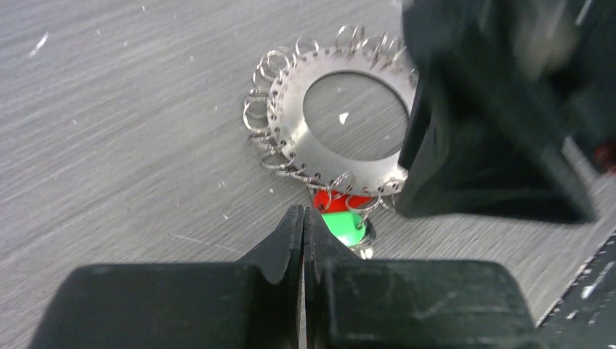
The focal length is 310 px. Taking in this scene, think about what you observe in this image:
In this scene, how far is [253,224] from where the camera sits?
203 mm

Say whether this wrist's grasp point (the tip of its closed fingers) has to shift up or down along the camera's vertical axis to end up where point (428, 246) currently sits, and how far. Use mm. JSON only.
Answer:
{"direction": "down", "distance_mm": 30}

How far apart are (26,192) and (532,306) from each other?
331 mm

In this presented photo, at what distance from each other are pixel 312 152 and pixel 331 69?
0.083 meters

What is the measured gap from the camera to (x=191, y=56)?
0.253 meters

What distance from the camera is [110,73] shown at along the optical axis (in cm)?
23.7

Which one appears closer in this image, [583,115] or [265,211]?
[583,115]

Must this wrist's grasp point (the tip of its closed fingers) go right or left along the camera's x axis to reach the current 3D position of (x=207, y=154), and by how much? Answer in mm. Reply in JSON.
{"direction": "left", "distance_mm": 68}

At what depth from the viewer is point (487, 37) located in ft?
0.206

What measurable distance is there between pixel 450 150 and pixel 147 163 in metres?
0.188

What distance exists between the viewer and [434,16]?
6.5 cm

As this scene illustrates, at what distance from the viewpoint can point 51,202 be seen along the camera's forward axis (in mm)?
193

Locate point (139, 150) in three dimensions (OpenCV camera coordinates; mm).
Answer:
(-116, -18, 214)

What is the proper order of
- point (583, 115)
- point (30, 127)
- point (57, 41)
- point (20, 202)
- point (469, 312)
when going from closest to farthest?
point (469, 312)
point (583, 115)
point (20, 202)
point (30, 127)
point (57, 41)

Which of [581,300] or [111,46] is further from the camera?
[111,46]

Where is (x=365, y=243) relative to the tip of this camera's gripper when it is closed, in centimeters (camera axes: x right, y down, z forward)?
(4.0, 2.6, 5.6)

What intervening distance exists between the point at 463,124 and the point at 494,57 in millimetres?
27

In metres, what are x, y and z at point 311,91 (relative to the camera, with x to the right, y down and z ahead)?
(0.003, -0.069, 0.253)

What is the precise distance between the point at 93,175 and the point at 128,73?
0.284ft

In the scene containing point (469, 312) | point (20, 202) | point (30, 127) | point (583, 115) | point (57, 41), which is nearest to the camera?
point (469, 312)

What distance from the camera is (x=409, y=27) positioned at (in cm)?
6.9

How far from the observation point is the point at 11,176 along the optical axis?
0.645 ft

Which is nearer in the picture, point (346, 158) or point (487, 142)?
point (487, 142)

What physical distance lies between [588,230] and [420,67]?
25.4cm

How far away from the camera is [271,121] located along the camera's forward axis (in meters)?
0.231

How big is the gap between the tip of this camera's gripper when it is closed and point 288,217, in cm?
2.3

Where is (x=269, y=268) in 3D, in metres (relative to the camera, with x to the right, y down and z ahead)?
(-0.009, 0.023, 0.077)
